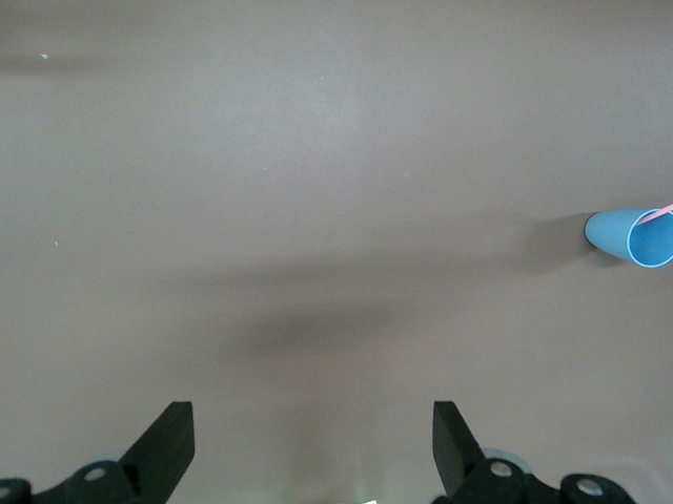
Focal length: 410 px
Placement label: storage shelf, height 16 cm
Camera distance of the spot at (x=181, y=351)?
=> around 24.7 inches
What is the Euclidean distance between the spot at (x=181, y=351) and the spot at pixel (x=313, y=441)?
=> around 10.4 inches
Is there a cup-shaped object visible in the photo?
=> Yes, a cup-shaped object is visible near the right edge.
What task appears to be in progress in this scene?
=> The gripper may be preparing to handle the blue cup or the pink item in it, although no grasp is under way yet.
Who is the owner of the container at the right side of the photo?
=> The photo does not show who owns the container, so I cannot tell.
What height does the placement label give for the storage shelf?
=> The label gives a height of 16 cm for the storage shelf.
